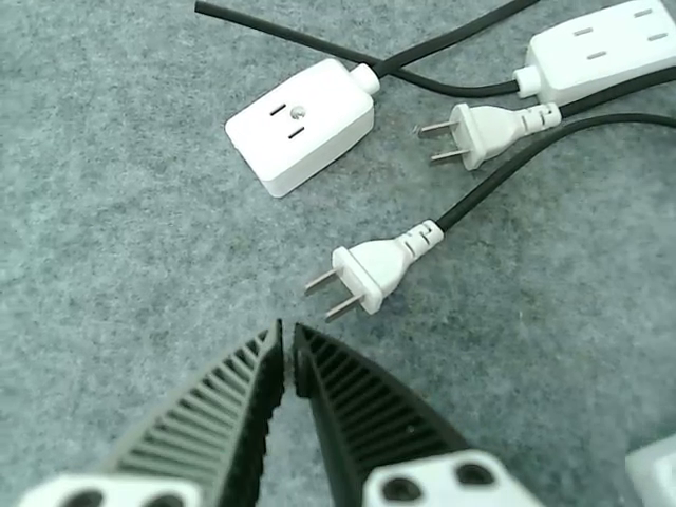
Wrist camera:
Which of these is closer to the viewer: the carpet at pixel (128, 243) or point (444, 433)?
point (444, 433)
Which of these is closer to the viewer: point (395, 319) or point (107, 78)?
point (395, 319)
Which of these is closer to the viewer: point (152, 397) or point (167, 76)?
point (152, 397)
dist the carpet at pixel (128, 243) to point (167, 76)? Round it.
6 centimeters
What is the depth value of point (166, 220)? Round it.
16 centimeters
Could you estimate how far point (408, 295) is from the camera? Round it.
15 centimeters
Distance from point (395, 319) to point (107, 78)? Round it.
13 centimeters
